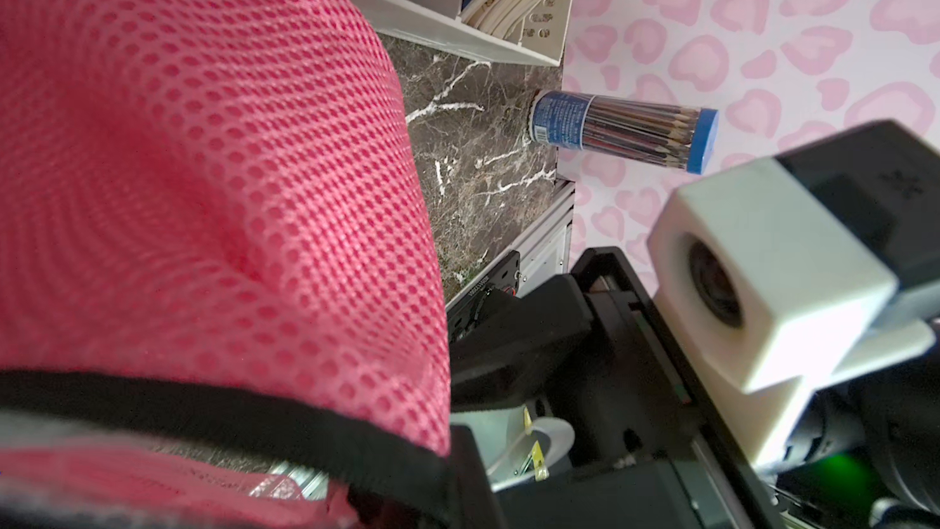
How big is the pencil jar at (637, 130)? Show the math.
Actual span ~ 20.6 cm
Opposite edges: (529, 112), (713, 143)
Apparent span = sqrt((713 - 529)**2 + (143 - 112)**2) = 187 px
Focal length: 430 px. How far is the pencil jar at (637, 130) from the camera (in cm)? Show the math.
Depth = focal length * actual span / apparent span = 430 * 20.6 / 187 = 47.4 cm
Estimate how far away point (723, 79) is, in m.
0.587
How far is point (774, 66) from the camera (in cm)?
54.9
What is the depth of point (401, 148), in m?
0.113
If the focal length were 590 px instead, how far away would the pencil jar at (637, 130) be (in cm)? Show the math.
Depth = focal length * actual span / apparent span = 590 * 20.6 / 187 = 65.0 cm
